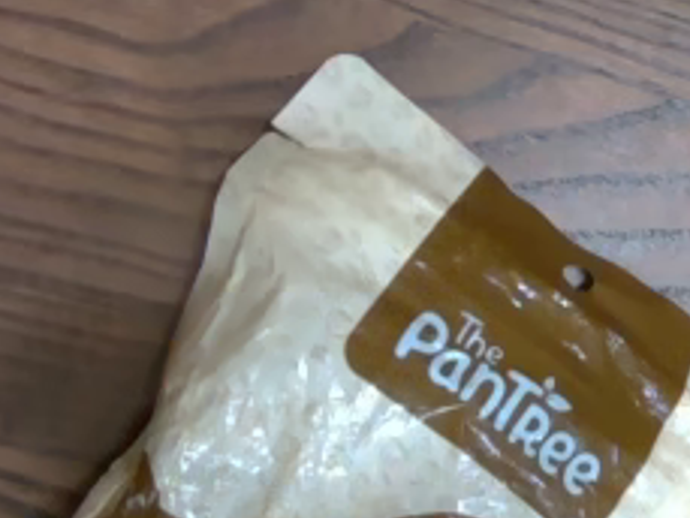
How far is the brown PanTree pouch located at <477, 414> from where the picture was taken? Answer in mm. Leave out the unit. 203
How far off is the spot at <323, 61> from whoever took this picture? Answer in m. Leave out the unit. 0.239
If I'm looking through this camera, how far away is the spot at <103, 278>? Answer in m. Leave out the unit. 0.238
